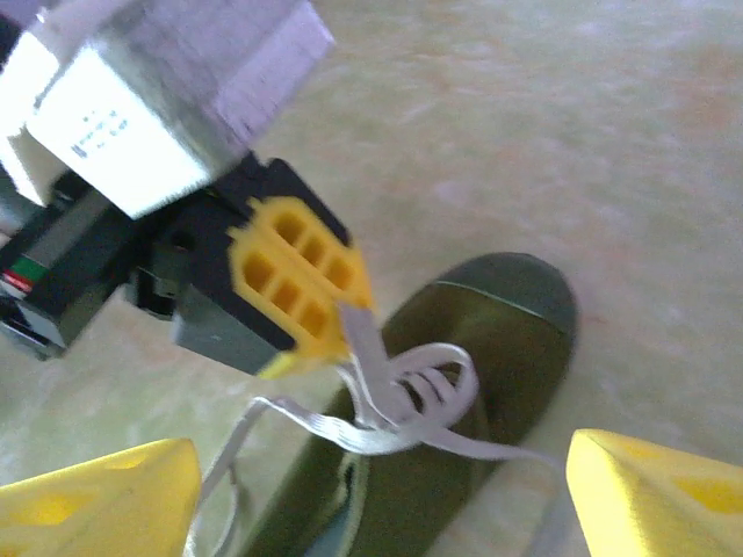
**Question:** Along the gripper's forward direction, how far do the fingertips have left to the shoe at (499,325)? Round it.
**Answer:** Around 0.14 m

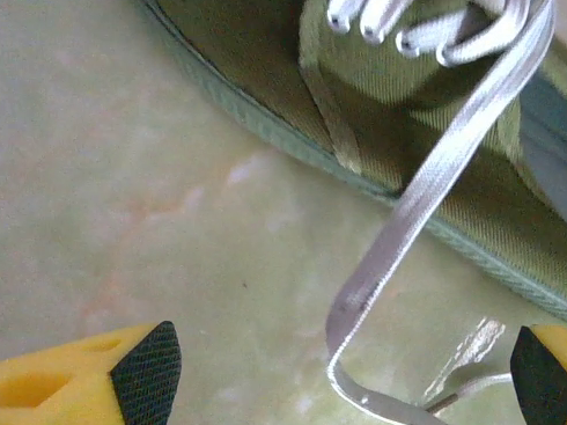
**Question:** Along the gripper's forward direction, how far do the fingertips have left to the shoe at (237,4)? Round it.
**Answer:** Around 0.08 m

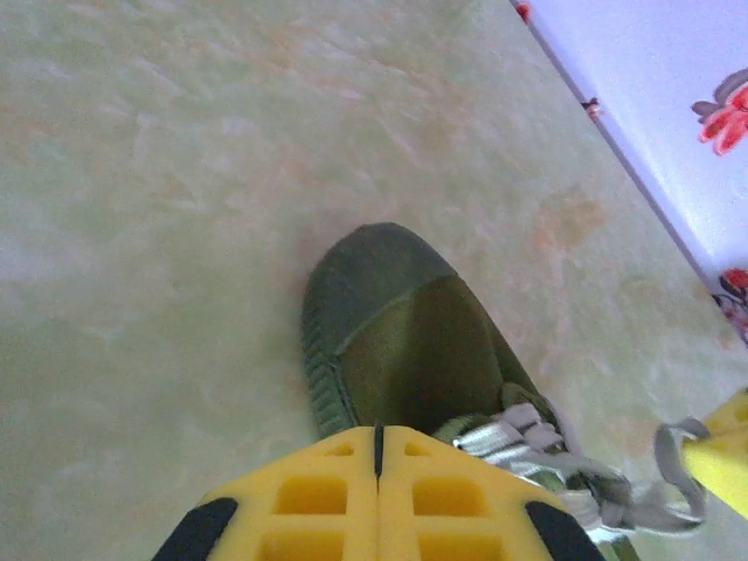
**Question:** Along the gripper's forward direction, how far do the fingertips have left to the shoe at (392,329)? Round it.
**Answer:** Around 0.08 m

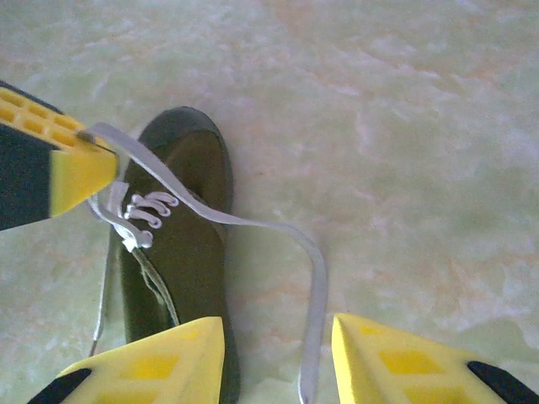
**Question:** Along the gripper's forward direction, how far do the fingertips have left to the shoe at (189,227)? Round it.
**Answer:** Around 0.13 m

